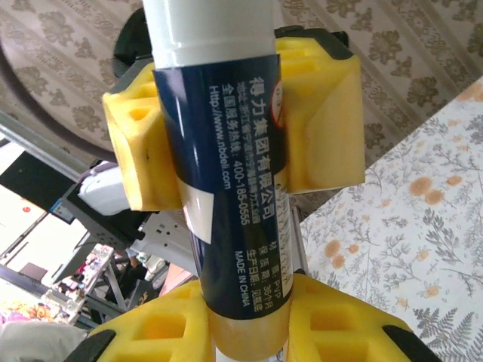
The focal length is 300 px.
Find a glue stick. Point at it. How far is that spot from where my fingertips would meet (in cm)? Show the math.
Where the fingertips would meet: at (247, 292), depth ≈ 9.3 cm
Glue stick: at (216, 67), depth ≈ 4.9 cm
Ahead = object depth - fingertip depth = 4.9 - 9.3 = -4.4 cm
Right of the fingertips ≈ -0.6 cm
Down from the fingertips ≈ -5.5 cm
Distance = √(ahead² + right² + down²) = √((-4.4)² + (-0.6)² + (-5.5)²) = 7.1 cm
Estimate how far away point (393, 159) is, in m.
0.616
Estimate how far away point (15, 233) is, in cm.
337.3
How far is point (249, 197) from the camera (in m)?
0.058
